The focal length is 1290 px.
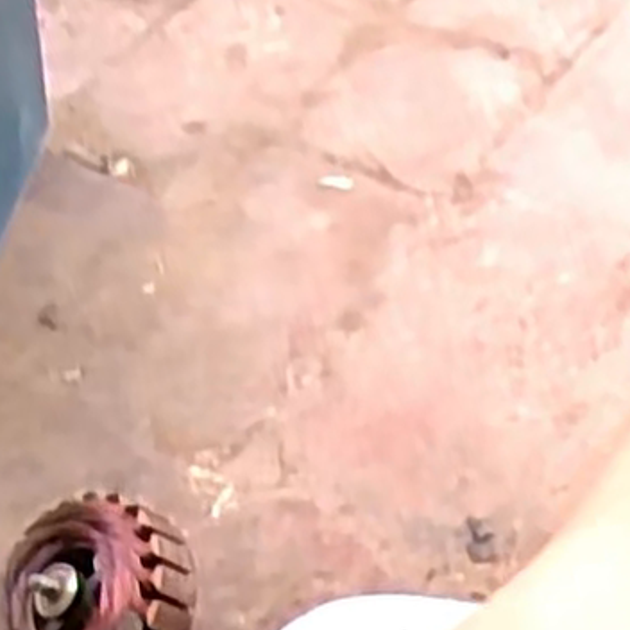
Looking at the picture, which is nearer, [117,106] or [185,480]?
[185,480]

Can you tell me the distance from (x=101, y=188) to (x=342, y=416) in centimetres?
20.9

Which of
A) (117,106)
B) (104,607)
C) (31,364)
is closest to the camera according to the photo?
(104,607)

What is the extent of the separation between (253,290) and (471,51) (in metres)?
0.26

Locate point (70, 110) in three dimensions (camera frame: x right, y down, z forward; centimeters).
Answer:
(-14.9, -12.4, 79.4)

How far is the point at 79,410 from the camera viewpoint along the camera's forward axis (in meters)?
0.63

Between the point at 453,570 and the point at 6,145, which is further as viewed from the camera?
the point at 6,145

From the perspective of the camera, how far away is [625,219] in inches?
29.28

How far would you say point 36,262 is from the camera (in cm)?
69.7

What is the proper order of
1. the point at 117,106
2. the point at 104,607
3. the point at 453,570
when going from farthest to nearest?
1. the point at 117,106
2. the point at 453,570
3. the point at 104,607

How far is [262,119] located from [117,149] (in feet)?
0.30

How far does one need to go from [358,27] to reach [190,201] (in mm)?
207

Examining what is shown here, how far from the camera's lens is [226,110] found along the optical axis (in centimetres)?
79.8

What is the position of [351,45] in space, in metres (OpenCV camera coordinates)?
(0.023, -0.173, 0.863)

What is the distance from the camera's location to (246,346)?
2.202 feet

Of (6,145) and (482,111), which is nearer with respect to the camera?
(6,145)

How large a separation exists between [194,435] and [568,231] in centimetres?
25.1

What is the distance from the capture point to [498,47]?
86.6 centimetres

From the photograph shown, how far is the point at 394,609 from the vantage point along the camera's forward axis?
476 millimetres

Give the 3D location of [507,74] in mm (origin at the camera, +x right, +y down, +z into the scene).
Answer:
(120, -150, 845)

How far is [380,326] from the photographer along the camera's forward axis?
27.05 inches

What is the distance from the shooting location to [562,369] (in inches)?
26.19

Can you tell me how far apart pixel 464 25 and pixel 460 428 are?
1.144ft
